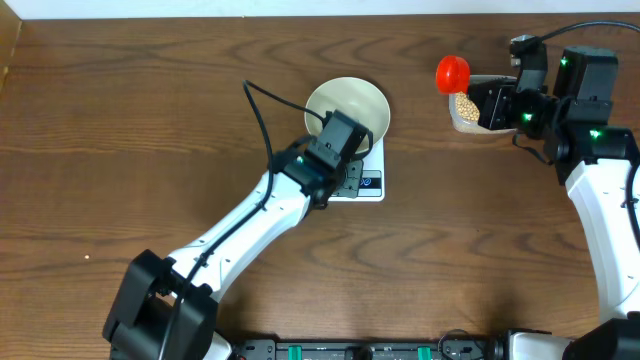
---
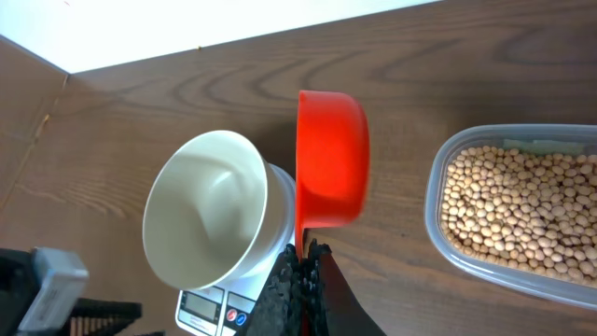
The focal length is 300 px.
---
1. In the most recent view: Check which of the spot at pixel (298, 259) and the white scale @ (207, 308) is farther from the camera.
The white scale @ (207, 308)
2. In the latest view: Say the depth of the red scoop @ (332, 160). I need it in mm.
93 millimetres
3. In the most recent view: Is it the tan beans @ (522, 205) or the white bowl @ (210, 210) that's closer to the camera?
The tan beans
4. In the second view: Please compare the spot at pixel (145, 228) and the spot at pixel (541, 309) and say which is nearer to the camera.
The spot at pixel (541, 309)
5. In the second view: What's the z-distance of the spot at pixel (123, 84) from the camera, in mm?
698 millimetres
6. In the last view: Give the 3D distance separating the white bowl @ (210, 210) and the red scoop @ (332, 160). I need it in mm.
320 millimetres
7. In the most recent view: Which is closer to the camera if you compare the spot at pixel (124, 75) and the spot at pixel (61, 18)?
The spot at pixel (61, 18)
